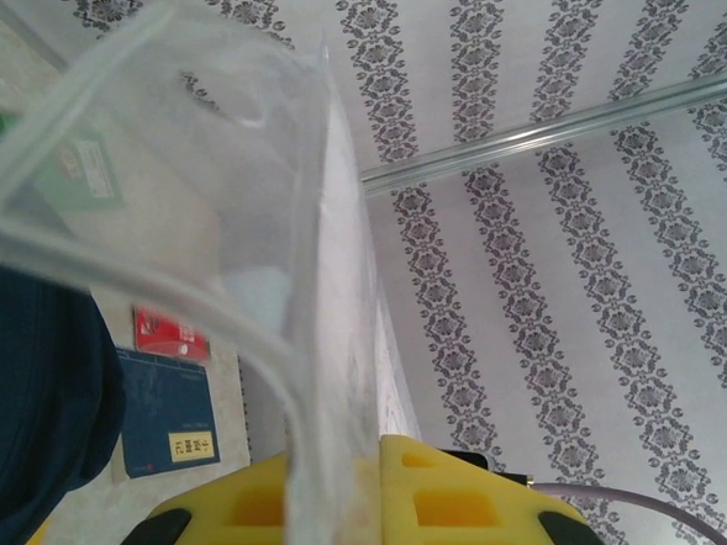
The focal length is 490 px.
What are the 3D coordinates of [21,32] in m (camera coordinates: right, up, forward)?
(-0.343, 0.241, 0.485)

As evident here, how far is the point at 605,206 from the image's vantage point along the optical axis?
2.706 feet

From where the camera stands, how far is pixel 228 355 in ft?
2.492

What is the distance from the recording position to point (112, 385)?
1.142ft

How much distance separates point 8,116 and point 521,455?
75.8cm

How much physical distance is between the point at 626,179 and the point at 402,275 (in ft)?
1.363

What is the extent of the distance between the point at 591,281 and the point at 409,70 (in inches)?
17.41

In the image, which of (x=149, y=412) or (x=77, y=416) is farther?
(x=149, y=412)

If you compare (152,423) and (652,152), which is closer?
(152,423)

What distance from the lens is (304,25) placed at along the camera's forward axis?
23.13 inches

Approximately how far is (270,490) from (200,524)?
0.043 feet

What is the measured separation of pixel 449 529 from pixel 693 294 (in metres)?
0.860

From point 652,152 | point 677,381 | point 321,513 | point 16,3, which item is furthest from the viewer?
point 652,152

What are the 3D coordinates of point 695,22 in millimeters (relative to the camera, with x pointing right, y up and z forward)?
(488, 367, 718)

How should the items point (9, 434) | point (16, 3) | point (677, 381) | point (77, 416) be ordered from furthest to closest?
point (677, 381)
point (16, 3)
point (77, 416)
point (9, 434)

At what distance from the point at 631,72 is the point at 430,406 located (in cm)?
63.2

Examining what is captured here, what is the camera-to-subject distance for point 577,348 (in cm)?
76.5

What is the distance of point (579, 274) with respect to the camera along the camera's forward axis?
31.49 inches

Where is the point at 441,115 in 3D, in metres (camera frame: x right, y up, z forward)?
(0.127, 0.257, 0.799)

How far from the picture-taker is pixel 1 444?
248 mm

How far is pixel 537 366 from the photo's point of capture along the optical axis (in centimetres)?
76.9

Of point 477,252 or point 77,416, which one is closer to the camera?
point 77,416

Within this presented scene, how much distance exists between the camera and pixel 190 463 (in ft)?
1.806
